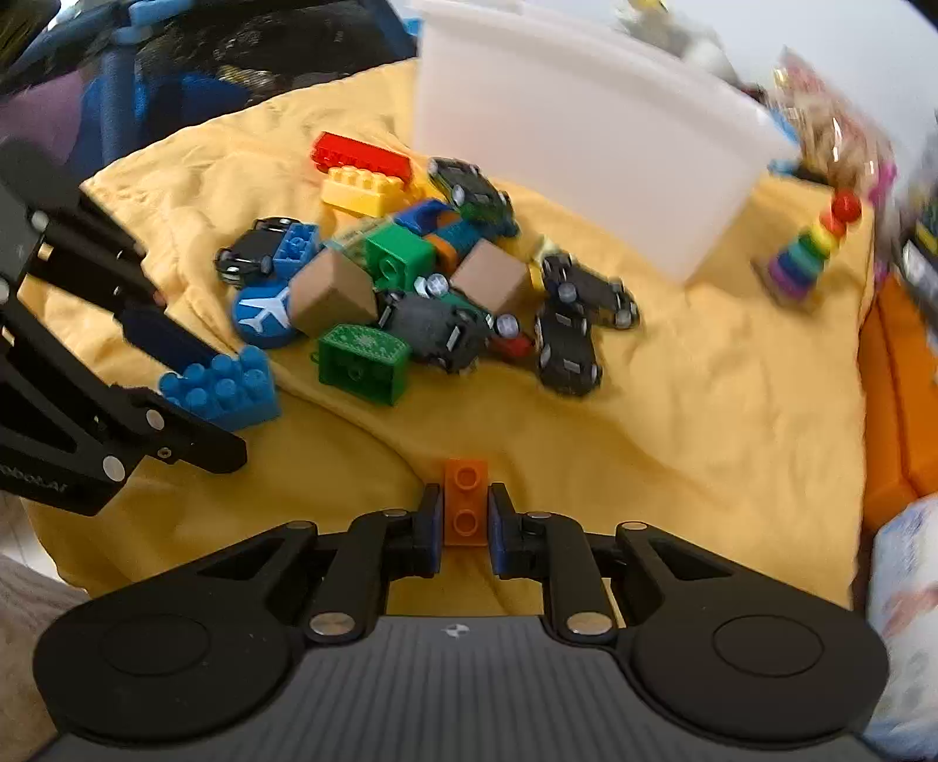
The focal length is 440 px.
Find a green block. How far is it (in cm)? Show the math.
Position in the image: (363, 361)
Edges: (351, 392), (375, 329)
Size in the image = sqrt((375 - 351)^2 + (392 - 329)^2) = 67 px
Actual size ≈ 2.7 cm
Depth = focal length * actual size / size in the image = 440 * 2.7 / 67 = 17.7 cm
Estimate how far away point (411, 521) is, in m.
0.104
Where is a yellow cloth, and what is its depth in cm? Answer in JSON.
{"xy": [721, 429], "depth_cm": 20.5}
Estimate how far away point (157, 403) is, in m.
0.106
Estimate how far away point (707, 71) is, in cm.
44.1
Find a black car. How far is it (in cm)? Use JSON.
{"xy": [444, 334], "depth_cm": 17.8}
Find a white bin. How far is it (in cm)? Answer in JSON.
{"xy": [584, 115], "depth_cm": 21.5}
